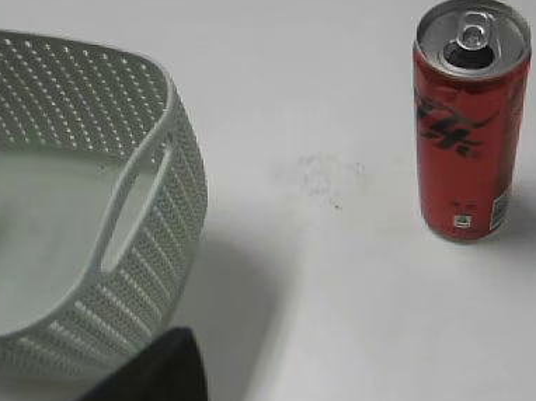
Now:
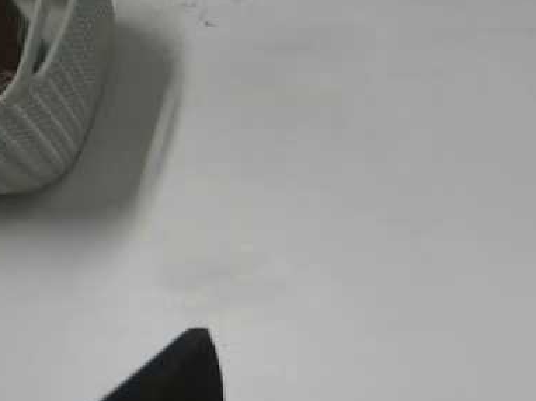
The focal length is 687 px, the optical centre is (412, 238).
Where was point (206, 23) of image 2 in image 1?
[338, 201]
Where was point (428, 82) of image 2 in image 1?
out of view
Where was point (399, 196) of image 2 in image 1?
[523, 389]
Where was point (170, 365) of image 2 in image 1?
on the gripper
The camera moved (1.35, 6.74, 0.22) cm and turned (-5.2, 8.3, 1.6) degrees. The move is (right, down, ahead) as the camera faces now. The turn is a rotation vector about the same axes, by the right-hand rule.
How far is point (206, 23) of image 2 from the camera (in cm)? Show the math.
Same point in image 1: (338, 201)
Lens distortion: small
With the camera's turn undone = (338, 201) rotated by (5.2, -8.3, -1.6) degrees = (232, 140)
Shift in y = 140 - 23 = 117 px
Pixels from centre = 140 - 238 = -98 px
Depth = (focal length * move down - pixels from centre * move ahead) / shift = (687 * 6.74 - (-98) * 0.22) / 117 = (4630.38 - (-21.56)) / 117 = 4651.94 / 117 = 39.8 cm
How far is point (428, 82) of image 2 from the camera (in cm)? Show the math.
Same point in image 1: out of view, so can't triangulate
Depth ~ 39.7 cm
